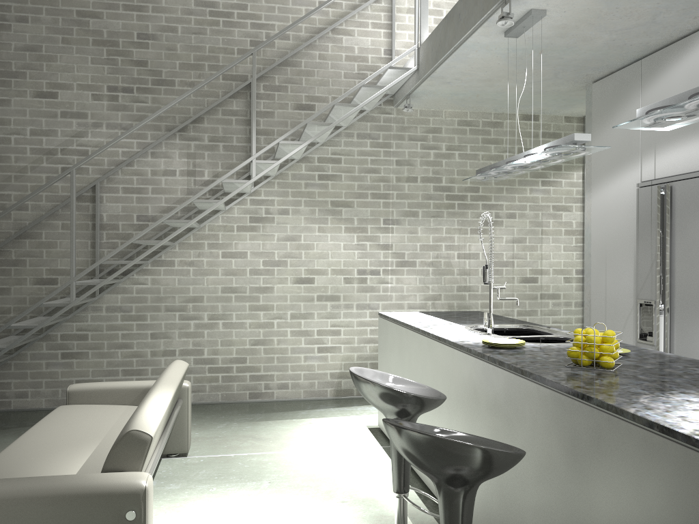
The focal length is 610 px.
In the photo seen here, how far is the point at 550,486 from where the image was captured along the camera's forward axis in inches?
88.9

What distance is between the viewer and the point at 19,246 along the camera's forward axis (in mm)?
5641

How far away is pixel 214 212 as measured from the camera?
19.5 feet

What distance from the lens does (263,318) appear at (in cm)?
604

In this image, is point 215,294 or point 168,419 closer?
point 168,419

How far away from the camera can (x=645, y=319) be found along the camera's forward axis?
4637mm

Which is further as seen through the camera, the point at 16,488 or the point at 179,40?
the point at 179,40

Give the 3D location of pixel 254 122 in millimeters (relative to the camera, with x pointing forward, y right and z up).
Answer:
(5103, -797, 1177)

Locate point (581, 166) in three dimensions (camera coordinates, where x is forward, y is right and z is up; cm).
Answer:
(663, 255, 105)

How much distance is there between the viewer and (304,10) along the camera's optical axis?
6.09 meters

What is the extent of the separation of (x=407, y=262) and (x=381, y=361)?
158 cm

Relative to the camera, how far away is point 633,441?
178 centimetres

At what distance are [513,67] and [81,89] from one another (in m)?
3.96

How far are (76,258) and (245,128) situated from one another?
2.04 metres

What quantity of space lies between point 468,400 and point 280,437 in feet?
7.26

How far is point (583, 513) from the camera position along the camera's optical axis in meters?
2.04

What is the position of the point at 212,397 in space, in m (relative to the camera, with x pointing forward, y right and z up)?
(5.96, -1.35, -1.33)

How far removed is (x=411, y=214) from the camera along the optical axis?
630 cm

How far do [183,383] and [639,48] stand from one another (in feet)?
13.6

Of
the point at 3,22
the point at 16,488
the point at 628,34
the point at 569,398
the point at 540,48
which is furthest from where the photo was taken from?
the point at 3,22

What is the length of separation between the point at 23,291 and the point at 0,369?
748 mm

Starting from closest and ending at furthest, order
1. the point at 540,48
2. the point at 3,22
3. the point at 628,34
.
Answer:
the point at 628,34 → the point at 540,48 → the point at 3,22
